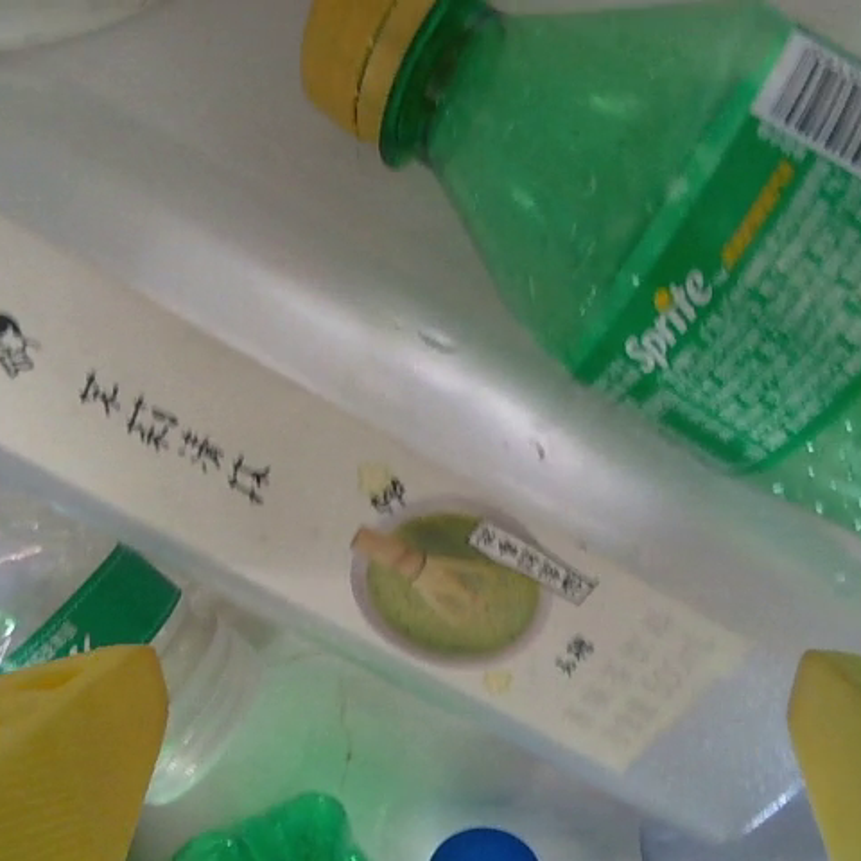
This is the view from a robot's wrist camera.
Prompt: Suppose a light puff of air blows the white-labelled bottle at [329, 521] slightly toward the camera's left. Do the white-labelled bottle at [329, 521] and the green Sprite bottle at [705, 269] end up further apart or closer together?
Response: further apart

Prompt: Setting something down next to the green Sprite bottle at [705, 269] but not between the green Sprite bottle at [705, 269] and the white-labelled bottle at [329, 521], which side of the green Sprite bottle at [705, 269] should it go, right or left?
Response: right

